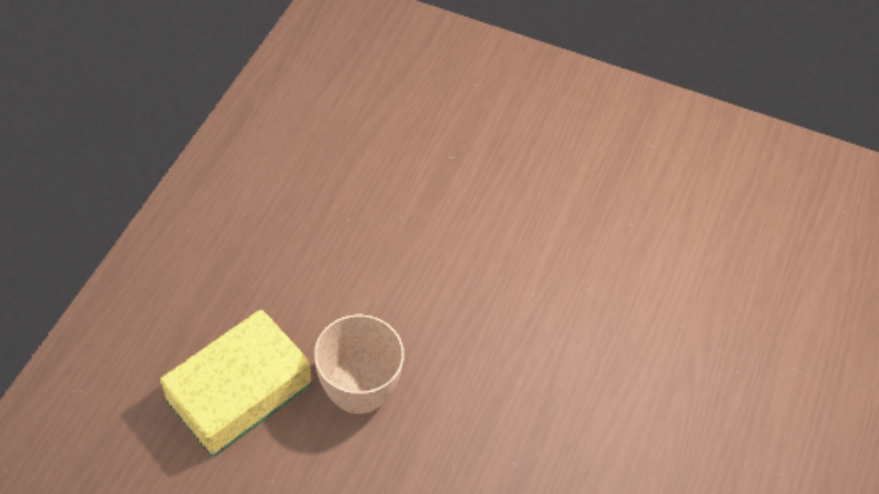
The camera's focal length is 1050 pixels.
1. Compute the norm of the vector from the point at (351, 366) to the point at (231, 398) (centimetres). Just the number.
11
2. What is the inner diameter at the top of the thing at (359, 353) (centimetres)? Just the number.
6
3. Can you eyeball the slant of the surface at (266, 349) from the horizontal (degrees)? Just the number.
0
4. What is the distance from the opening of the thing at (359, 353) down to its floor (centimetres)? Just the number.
5
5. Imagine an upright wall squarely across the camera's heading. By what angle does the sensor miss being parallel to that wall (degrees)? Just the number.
56
